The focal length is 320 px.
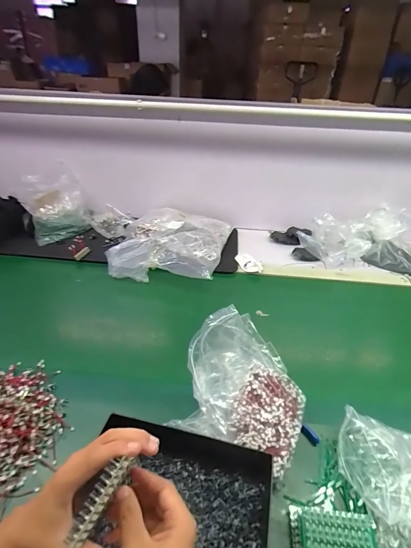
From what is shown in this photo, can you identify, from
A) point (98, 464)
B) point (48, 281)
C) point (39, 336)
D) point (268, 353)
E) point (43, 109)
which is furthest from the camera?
point (43, 109)

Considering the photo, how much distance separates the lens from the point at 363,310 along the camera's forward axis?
79.2 cm

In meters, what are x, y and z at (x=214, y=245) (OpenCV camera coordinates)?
(0.028, -0.083, 0.958)

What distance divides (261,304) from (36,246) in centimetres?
71.1

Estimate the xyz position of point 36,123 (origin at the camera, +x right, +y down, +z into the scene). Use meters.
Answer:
(-0.545, -0.484, 1.044)

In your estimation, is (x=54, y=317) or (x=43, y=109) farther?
(x=43, y=109)

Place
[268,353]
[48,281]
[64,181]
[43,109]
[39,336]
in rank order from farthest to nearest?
1. [64,181]
2. [43,109]
3. [48,281]
4. [39,336]
5. [268,353]

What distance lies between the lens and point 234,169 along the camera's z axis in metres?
1.09

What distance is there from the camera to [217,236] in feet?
3.27

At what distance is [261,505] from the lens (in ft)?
1.37

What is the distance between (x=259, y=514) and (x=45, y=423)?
35.1 cm

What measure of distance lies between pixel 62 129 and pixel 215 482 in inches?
42.12

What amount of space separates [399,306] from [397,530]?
49.6cm

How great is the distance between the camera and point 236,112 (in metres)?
0.96

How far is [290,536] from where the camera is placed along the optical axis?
1.377ft

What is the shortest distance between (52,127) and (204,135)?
49.1 cm

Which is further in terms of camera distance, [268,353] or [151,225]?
[151,225]

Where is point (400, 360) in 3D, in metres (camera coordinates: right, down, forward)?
(0.464, 0.207, 0.772)

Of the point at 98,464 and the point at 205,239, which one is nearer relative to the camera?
the point at 98,464

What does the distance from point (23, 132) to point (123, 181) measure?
0.35m

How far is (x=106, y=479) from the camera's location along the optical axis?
27.7 cm

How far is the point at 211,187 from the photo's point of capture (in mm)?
1143

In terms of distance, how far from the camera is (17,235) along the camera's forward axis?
1.00m
